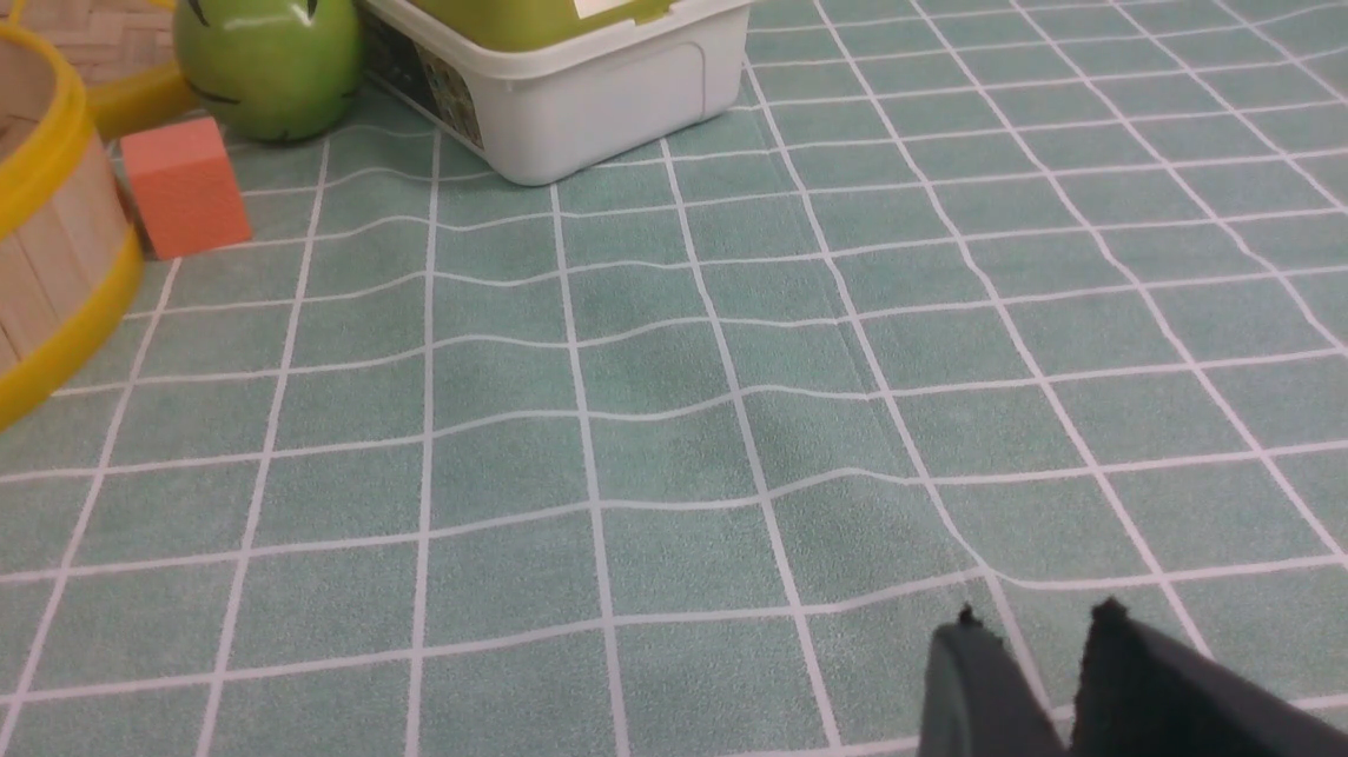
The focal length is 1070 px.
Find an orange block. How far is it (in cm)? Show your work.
Pixel: (177, 163)
Edge pixels: (165, 127), (203, 249)
Apparent size = sqrt((203 - 165)^2 + (249 - 127)^2) = 128 px
True size ≈ 4.6 cm
Depth = focal length * true size / apparent size = 1070 * 4.6 / 128 = 38.5 cm
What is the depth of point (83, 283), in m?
0.353
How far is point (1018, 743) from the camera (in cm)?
8.7
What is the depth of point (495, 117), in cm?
40.8
